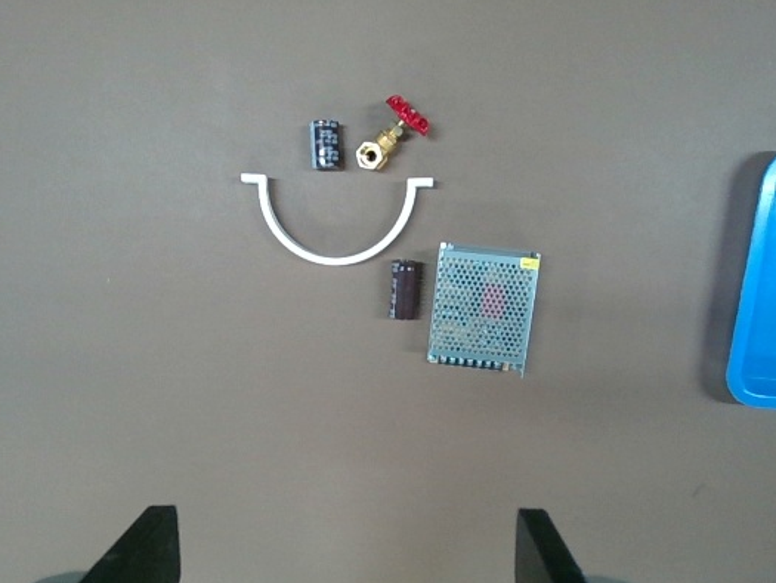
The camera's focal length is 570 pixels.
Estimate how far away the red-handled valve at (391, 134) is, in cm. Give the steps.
True span ~ 7.4 cm
Edge pixels: (363, 168), (413, 109)
Span in the image = sqrt((413 - 363)**2 + (168 - 109)**2) = 77 px
Depth = focal length * true span / span in the image = 570 * 7.4 / 77 = 54.8 cm
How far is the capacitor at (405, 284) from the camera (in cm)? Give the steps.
True span ~ 6.2 cm
Edge pixels: (404, 319), (407, 260)
Span in the image = sqrt((407 - 404)**2 + (319 - 260)**2) = 59 px
Depth = focal length * true span / span in the image = 570 * 6.2 / 59 = 59.9 cm
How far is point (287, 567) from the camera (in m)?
0.689
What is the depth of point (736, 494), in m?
0.643
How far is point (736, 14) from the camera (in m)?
0.556
